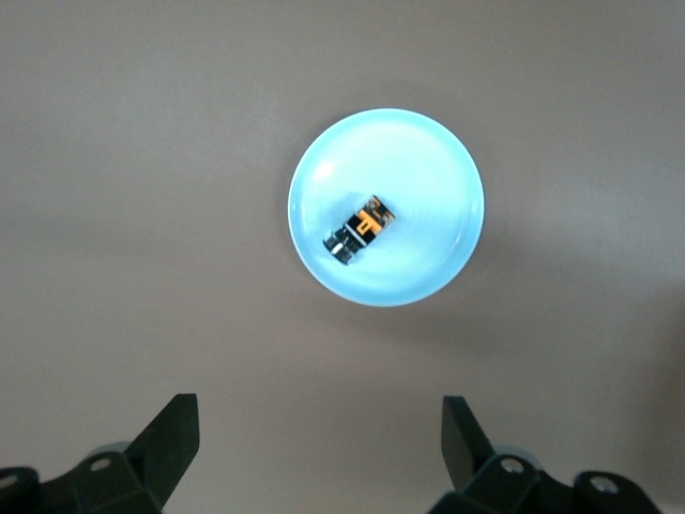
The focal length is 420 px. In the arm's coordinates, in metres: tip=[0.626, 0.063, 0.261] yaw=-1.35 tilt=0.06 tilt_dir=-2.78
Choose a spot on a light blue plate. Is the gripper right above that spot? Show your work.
Light blue plate: at (391, 154)
Spot straight below the gripper: (333, 288)
Gap right in the image ≈ 0.058 m
Gap up in the image ≈ 0.127 m
Image right, in the arm's axes = (cos(yaw), sin(yaw)) = (cos(-1.35), sin(-1.35)) = (0.219, -0.976)
Image up, in the arm's axes = (-sin(yaw), cos(yaw)) = (0.976, 0.219)
Move = gap right · image right + gap up · image up = 0.058 · (0.219, -0.976) + 0.127 · (0.976, 0.219) = (0.137, -0.029) m
Target = tip + move = (0.626, 0.063) + (0.137, -0.029) = (0.763, 0.034) m
Distance to move = √(0.137² + (-0.029)²) = 0.140 m
Lined up (within 0.02 m)? 0.140 ≥ 0.02, so no
